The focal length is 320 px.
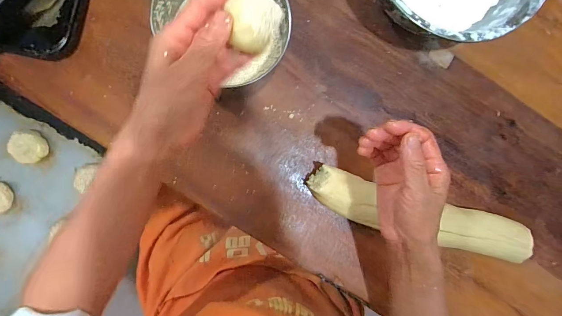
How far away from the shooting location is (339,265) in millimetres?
425

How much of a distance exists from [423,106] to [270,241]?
0.893 ft

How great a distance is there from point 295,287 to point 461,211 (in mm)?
255

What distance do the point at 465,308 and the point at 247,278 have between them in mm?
319

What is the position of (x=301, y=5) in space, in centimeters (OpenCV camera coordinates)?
(2.6, -18.9, 39.7)

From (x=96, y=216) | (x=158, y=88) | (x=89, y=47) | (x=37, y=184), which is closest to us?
(x=158, y=88)

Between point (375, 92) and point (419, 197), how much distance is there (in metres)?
0.193

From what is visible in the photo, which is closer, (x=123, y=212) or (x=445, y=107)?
(x=123, y=212)

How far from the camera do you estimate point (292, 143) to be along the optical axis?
41.5 centimetres

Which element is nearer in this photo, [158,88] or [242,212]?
[158,88]

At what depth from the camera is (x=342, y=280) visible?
0.424 meters

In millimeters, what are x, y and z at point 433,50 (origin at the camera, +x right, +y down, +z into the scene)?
(210, -147, 439)

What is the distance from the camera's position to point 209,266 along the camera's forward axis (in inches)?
19.51

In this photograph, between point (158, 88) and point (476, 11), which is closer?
point (158, 88)

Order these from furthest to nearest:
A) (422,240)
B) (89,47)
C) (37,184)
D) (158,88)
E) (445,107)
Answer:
(37,184), (445,107), (89,47), (422,240), (158,88)

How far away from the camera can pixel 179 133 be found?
9.64 inches

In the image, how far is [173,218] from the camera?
1.747ft

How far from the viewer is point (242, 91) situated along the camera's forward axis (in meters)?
0.401

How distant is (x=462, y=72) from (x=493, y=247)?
245 mm

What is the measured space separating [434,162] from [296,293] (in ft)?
0.891

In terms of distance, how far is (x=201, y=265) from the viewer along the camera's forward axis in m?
0.496

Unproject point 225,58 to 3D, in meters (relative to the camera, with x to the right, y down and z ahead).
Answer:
(-0.047, -0.085, 0.272)

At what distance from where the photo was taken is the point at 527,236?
1.356 ft
